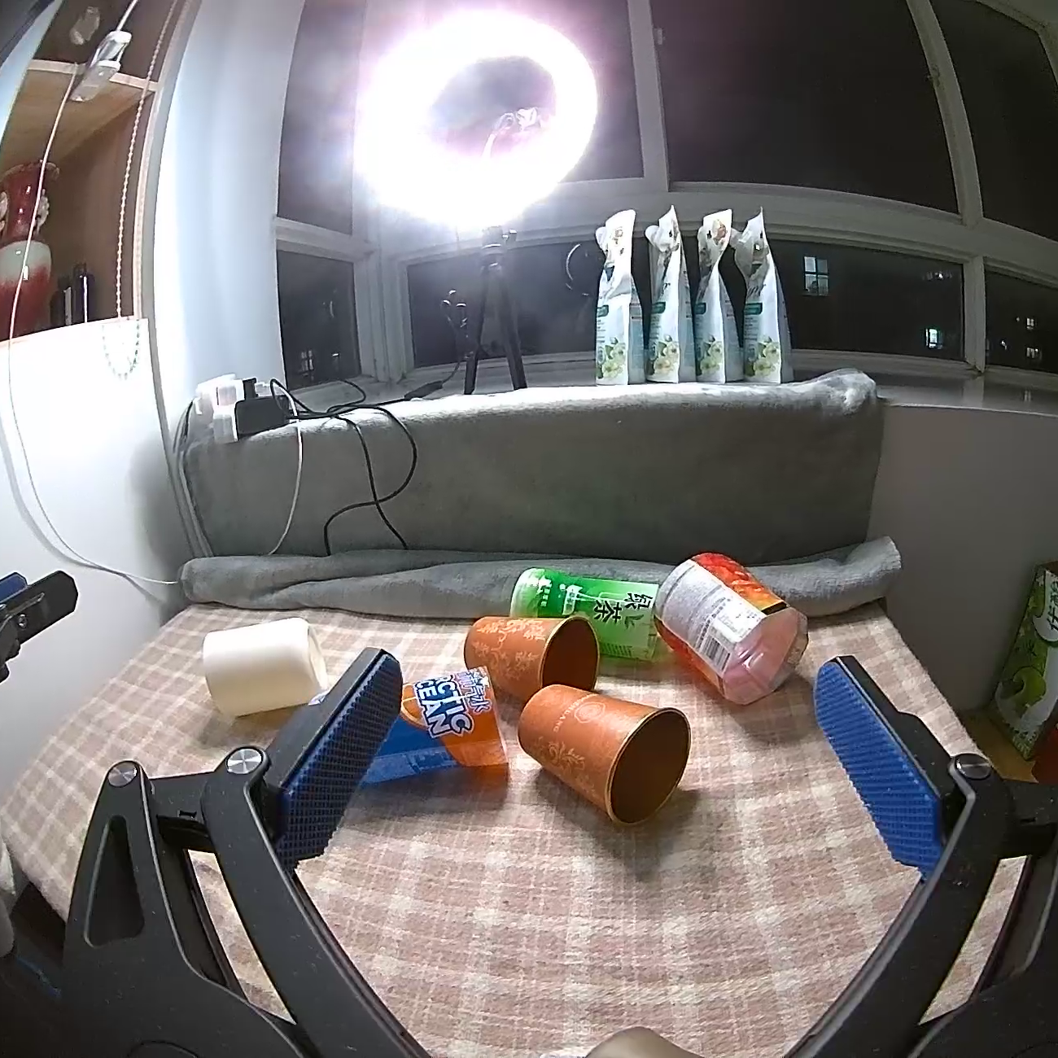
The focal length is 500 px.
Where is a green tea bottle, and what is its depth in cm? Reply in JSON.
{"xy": [594, 606], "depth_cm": 38.2}
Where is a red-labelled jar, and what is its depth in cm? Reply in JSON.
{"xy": [728, 638], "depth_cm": 30.9}
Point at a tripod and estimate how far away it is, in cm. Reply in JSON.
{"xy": [495, 301], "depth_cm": 51.0}
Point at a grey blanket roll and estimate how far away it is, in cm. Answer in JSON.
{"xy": [439, 578], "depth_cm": 46.0}
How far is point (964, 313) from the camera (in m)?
1.04
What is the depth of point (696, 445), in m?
0.45
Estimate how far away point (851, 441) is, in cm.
43.3
